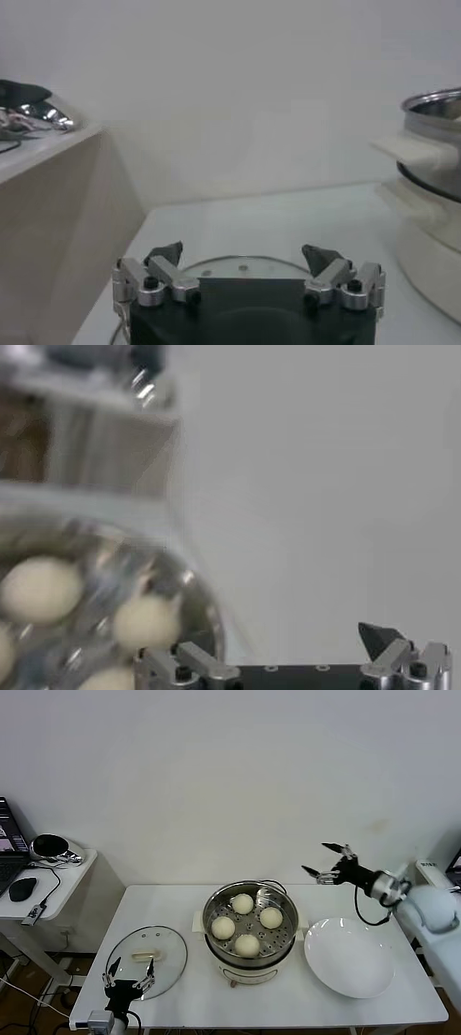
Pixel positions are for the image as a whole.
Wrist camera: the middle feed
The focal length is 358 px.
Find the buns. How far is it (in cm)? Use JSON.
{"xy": [37, 588], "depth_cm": 37.3}
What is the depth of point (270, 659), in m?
0.63
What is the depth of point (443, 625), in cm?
40.5
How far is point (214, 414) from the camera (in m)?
0.78
